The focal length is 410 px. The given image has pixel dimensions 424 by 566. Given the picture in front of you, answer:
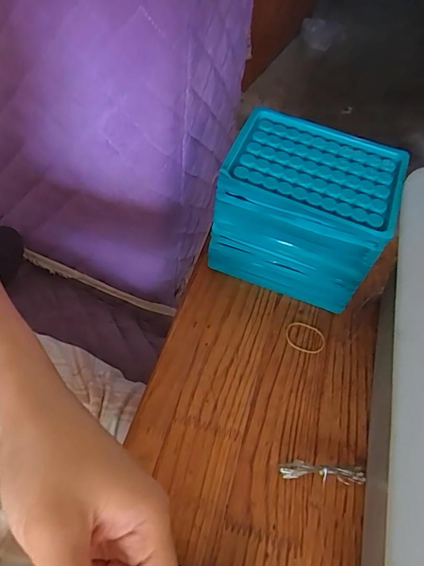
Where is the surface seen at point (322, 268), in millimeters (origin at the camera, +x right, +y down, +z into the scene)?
(89, -12, 334)

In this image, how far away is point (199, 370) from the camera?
0.343 metres

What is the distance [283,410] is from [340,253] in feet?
0.426

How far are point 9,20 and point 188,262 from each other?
29.5cm

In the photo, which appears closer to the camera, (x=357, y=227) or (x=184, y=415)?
(x=357, y=227)

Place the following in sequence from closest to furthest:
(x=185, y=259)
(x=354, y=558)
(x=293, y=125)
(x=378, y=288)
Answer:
1. (x=354, y=558)
2. (x=293, y=125)
3. (x=378, y=288)
4. (x=185, y=259)

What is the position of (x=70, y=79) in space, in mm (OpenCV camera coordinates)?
(-108, -155, 317)

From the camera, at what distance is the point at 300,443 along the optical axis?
0.314 m

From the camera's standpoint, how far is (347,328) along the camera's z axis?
0.372 metres

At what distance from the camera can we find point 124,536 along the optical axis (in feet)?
0.548

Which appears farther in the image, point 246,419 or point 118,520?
point 246,419

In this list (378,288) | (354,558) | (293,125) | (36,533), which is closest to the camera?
(36,533)

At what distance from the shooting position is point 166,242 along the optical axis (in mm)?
424

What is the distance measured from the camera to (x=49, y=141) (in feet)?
1.201

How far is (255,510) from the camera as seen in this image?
11.31 inches

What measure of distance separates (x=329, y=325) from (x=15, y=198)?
0.337 m

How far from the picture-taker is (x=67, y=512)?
0.160 metres

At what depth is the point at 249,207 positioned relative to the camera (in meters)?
0.313

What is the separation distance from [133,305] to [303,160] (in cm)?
26.6

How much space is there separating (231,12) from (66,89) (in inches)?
5.60

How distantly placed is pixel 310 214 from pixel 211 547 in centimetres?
23.4

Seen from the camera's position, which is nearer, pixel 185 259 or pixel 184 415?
pixel 184 415

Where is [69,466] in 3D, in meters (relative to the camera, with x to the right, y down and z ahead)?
(-0.058, 0.075, 0.168)
